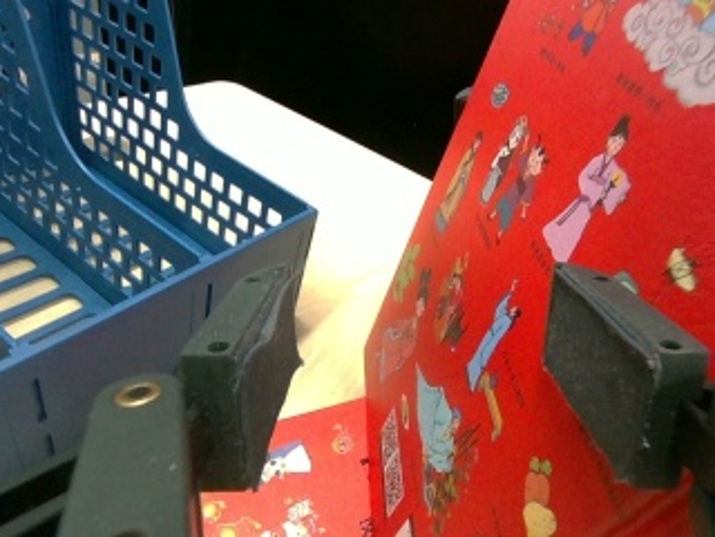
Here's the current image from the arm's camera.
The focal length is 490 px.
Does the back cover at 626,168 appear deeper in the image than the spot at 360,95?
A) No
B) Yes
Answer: A
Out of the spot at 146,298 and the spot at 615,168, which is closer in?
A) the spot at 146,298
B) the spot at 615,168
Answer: B
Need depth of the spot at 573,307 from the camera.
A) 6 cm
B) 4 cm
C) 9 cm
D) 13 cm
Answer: C
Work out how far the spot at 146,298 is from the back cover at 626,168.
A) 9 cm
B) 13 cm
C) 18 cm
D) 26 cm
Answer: C
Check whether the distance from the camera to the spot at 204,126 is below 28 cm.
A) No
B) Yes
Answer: A
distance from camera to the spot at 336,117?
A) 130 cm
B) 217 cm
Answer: A
